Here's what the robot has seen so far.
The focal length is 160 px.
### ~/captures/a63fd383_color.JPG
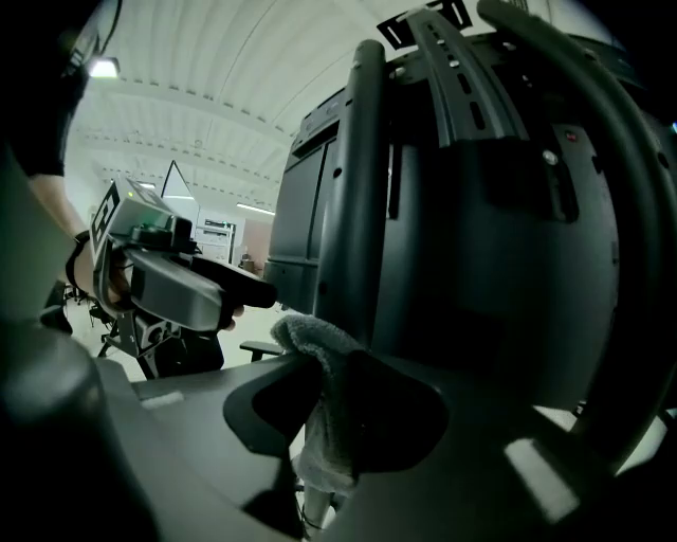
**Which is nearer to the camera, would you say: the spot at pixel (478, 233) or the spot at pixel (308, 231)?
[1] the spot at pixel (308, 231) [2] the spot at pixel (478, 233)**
[2] the spot at pixel (478, 233)

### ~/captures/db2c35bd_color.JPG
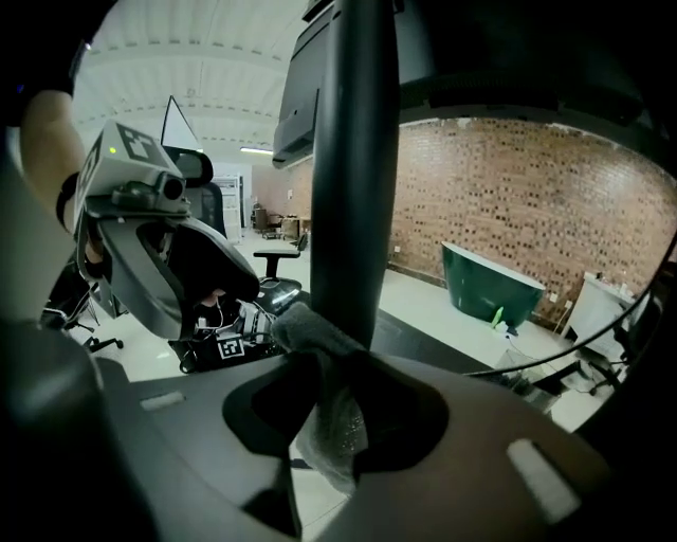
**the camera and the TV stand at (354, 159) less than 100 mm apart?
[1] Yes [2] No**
[1] Yes

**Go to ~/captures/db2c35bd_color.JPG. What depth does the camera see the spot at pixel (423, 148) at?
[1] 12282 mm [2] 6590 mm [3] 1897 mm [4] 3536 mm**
[3] 1897 mm

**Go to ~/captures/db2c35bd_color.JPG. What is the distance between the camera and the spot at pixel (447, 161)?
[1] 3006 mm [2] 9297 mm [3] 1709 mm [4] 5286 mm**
[3] 1709 mm

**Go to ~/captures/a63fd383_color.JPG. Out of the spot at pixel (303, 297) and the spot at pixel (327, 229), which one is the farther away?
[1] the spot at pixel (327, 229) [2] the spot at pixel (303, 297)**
[2] the spot at pixel (303, 297)

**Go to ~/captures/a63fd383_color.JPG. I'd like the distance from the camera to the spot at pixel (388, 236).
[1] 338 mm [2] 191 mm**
[2] 191 mm

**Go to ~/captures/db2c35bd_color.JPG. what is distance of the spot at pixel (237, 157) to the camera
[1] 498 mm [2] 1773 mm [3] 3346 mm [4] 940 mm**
[3] 3346 mm

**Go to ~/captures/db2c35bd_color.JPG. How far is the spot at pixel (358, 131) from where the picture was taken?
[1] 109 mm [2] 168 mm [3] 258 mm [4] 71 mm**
[4] 71 mm

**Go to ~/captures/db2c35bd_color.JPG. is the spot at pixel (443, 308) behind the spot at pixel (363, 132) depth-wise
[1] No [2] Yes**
[2] Yes

